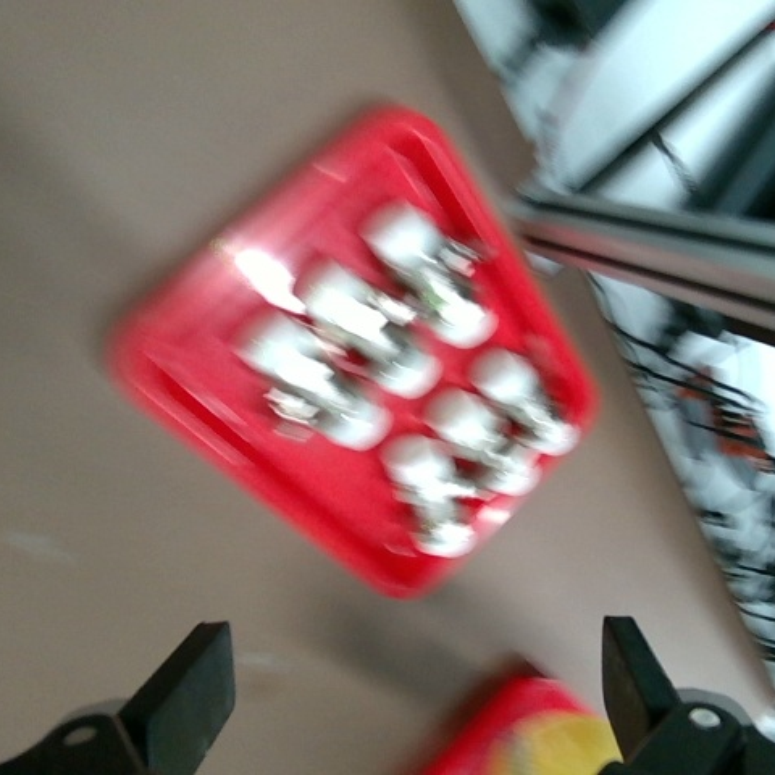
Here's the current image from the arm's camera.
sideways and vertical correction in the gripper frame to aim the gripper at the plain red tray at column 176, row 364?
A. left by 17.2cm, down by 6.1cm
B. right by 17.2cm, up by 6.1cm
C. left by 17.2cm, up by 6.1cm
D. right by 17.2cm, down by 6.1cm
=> C.
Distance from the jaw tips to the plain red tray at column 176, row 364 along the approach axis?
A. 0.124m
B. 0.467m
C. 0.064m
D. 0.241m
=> D.
